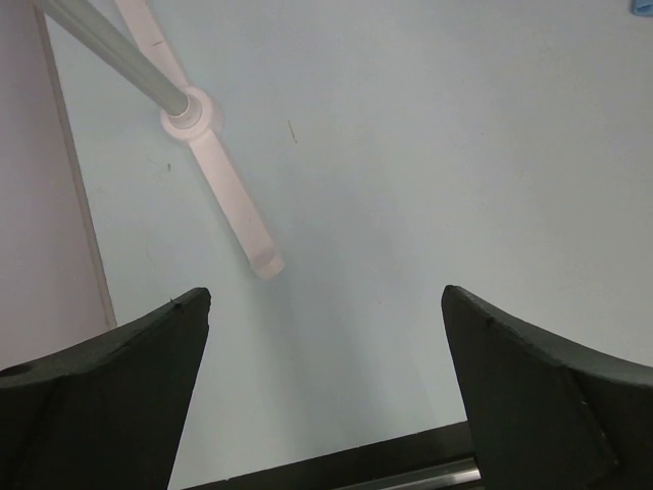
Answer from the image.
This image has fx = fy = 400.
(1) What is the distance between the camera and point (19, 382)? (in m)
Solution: Somewhere near 0.068 m.
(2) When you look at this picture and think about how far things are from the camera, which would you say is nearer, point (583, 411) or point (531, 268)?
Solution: The nearer one is point (583, 411).
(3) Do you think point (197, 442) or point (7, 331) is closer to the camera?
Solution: point (7, 331)
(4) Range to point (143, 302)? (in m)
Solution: Its depth is about 0.419 m.
